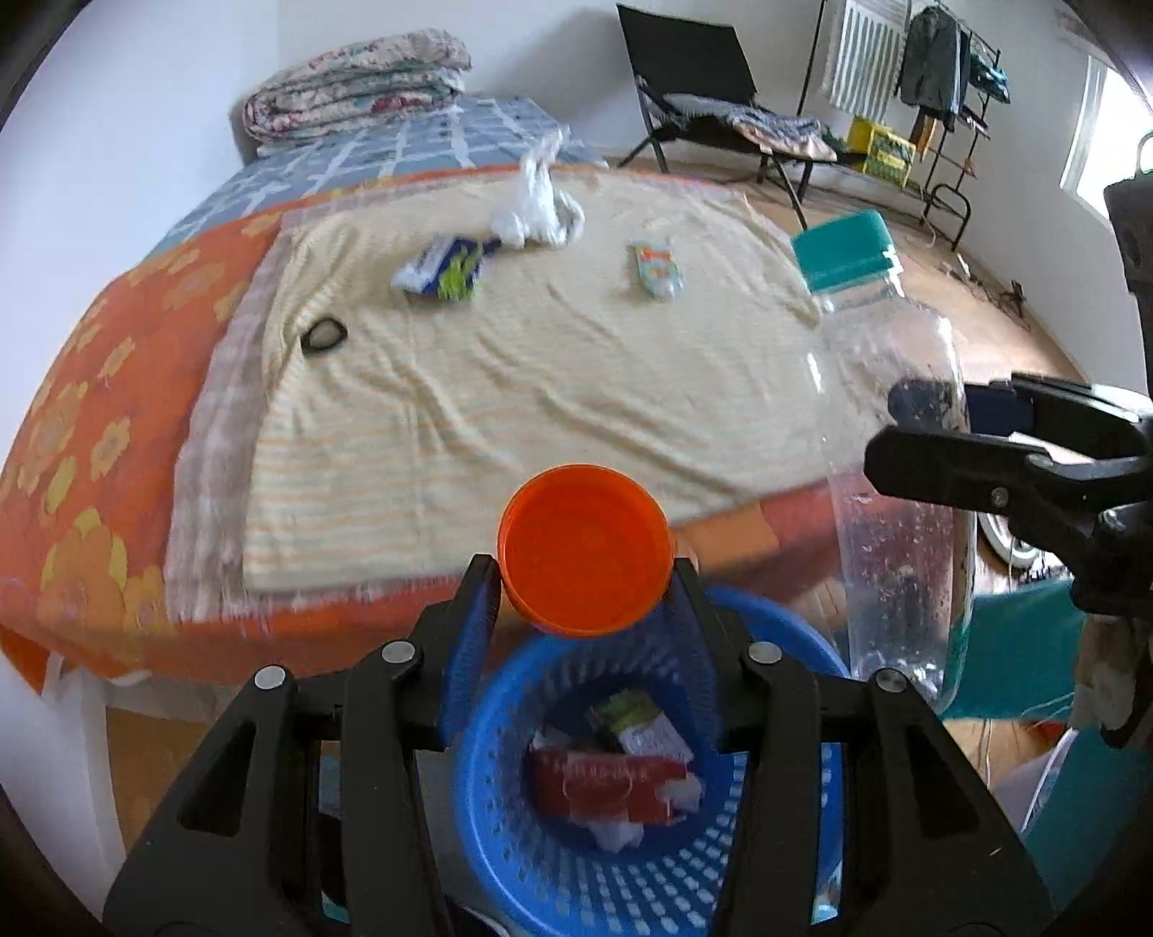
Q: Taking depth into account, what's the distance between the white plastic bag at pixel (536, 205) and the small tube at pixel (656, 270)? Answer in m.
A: about 0.120 m
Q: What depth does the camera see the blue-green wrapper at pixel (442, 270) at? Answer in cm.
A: about 32.4 cm
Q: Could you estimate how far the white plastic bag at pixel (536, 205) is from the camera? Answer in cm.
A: about 32.4 cm
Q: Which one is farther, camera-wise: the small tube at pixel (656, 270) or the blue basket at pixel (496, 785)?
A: the small tube
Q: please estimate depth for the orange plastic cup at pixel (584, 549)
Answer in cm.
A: about 11.8 cm
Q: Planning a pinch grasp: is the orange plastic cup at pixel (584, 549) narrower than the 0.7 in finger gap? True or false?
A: false
